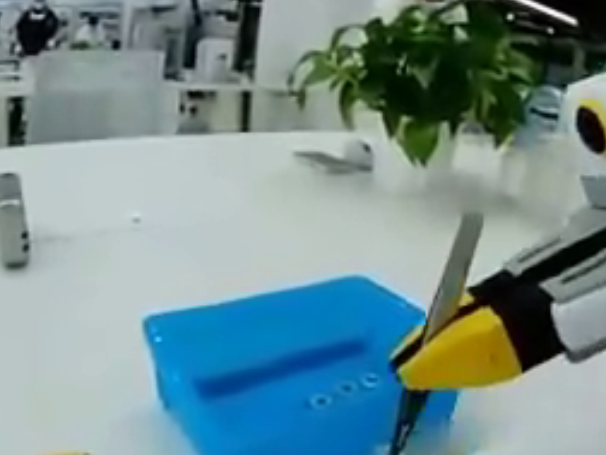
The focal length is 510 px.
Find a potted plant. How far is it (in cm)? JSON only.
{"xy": [438, 73], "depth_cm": 71.9}
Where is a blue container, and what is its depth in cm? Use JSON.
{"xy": [277, 386], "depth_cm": 31.0}
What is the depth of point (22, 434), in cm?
22.6
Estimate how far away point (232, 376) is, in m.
0.309
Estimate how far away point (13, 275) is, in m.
0.397
